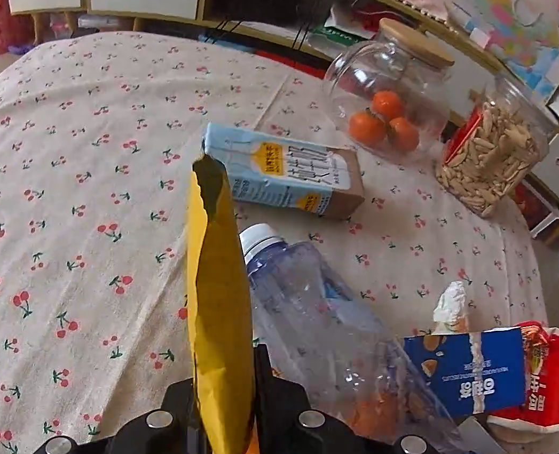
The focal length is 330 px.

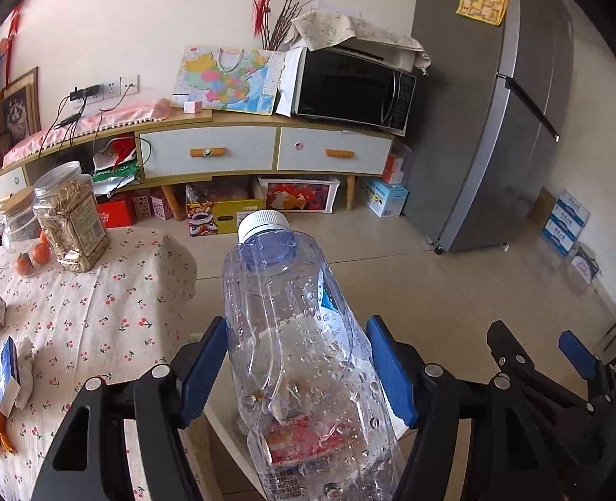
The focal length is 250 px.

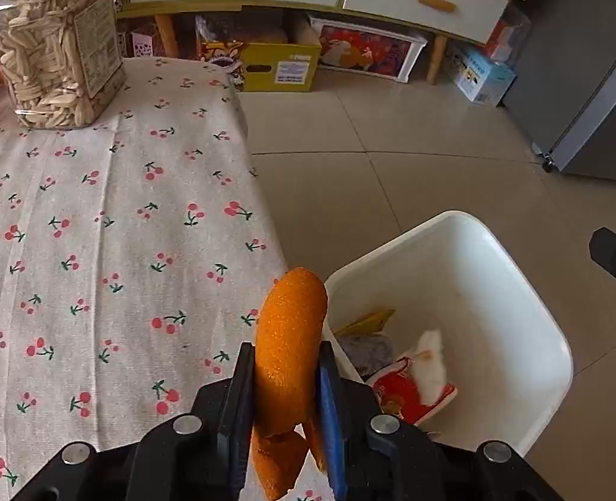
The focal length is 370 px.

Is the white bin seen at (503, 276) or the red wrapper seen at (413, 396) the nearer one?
The white bin
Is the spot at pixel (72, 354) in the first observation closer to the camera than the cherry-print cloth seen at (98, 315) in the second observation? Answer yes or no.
Yes
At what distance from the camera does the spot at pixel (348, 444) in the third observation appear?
7.1 centimetres
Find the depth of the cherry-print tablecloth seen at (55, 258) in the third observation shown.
19.0 centimetres
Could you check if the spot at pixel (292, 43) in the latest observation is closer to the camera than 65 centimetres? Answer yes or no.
No
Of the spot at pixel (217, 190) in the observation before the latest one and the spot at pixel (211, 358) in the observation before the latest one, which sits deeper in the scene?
The spot at pixel (217, 190) in the observation before the latest one
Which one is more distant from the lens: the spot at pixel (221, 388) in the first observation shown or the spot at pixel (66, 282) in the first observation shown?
The spot at pixel (66, 282) in the first observation shown
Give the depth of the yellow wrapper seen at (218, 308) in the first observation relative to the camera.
7.4 centimetres
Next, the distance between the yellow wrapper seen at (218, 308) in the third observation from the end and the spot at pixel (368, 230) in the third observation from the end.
21.6 centimetres
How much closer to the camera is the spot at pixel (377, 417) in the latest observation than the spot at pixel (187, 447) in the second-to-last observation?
8.9 centimetres
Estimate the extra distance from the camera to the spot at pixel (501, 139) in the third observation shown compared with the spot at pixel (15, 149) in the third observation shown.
76.8 centimetres
